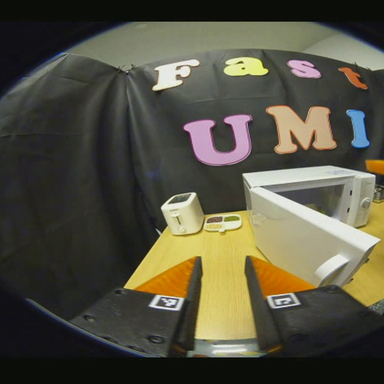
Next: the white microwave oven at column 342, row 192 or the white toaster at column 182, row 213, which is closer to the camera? The white microwave oven, by the look of it.
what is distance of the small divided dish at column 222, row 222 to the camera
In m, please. The camera is 0.745 m from the small divided dish at column 222, row 222.
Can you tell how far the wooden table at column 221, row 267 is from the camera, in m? Maybe 0.457 m.
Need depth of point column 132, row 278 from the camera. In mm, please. I'd estimate 460 mm.
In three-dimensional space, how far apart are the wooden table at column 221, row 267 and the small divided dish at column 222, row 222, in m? Around 0.307 m.
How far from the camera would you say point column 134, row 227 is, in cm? About 83.3 cm from the camera.
